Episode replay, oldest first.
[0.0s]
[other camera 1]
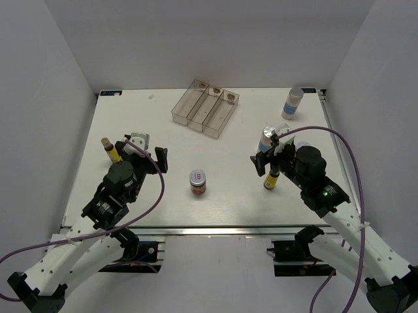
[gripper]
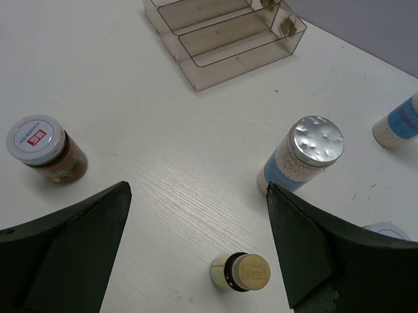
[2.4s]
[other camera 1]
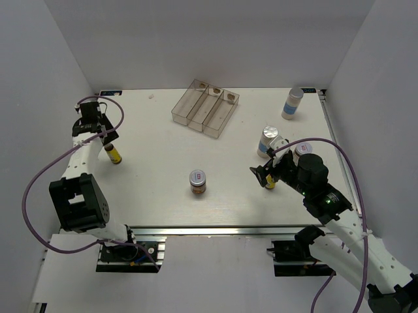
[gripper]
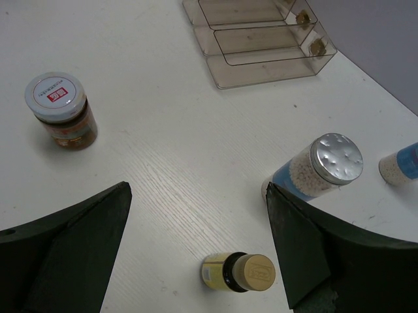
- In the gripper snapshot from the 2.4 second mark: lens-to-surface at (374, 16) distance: 49.8 centimetres.
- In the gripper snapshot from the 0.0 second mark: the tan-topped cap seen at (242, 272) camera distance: 20.9 centimetres.
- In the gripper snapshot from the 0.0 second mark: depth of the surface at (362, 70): 52.4 centimetres.
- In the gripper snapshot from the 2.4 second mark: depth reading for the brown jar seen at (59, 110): 28.5 centimetres.
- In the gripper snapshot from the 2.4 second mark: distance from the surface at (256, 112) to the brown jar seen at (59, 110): 31.1 centimetres.
